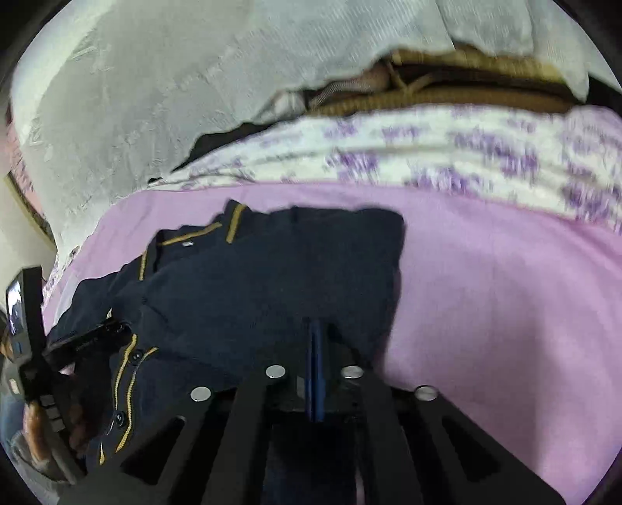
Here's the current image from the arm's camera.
### Find the difference in distance from the camera, the point at x=149, y=354 versus the point at x=364, y=424.
3.7 in

### Find the difference in distance from the camera, the point at x=484, y=117 versus the point at x=339, y=289.
2.0 in

### The point at x=308, y=70 farther than the point at x=295, y=309 by?
7.2 in

### What depth does the camera see the point at x=158, y=367 at?
5.3 in

### Taking depth into account, what's the distance between the point at x=158, y=367 and the point at x=339, y=289?
5.6 in

### Any idea how far the point at x=484, y=117 is from the point at x=308, y=70?
12.0 in

